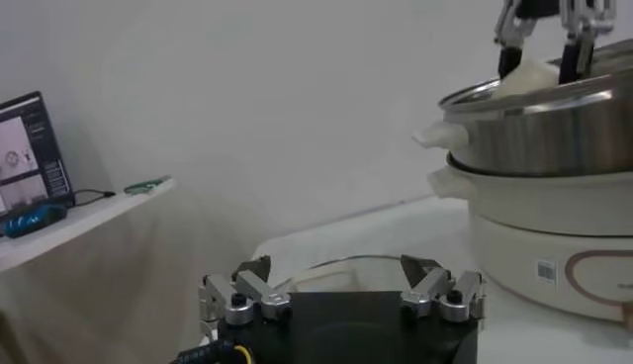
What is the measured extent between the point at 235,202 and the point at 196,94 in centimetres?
26.1

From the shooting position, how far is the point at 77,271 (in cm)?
88.8

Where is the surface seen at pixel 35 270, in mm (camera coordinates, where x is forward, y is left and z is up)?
(899, 783, -231)

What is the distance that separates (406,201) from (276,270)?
0.332 meters

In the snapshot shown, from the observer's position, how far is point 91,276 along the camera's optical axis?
0.887 metres

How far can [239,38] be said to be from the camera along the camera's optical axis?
68.3 cm

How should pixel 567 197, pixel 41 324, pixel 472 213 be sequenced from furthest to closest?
pixel 41 324 > pixel 472 213 > pixel 567 197

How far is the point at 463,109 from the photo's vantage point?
12.82 inches

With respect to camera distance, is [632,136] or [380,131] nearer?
[632,136]

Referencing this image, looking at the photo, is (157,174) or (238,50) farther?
(157,174)

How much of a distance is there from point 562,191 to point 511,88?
14.6 centimetres

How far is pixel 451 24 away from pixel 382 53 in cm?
14.0

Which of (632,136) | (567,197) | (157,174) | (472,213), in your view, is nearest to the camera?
(632,136)

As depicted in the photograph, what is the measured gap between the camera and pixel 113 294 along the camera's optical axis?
2.934 feet

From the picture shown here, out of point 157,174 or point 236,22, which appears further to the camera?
point 157,174

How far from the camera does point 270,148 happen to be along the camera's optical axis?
741 mm

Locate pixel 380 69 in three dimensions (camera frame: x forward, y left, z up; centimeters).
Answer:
(66.8, -13.0, 24.1)

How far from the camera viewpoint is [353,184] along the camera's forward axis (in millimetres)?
742

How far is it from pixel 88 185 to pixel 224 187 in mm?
356

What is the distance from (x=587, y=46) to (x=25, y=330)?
1410 mm

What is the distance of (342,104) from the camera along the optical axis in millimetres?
697

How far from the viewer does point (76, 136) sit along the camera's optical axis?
2.573ft

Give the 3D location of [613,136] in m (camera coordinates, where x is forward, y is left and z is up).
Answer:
(0.234, -0.215, 0.036)
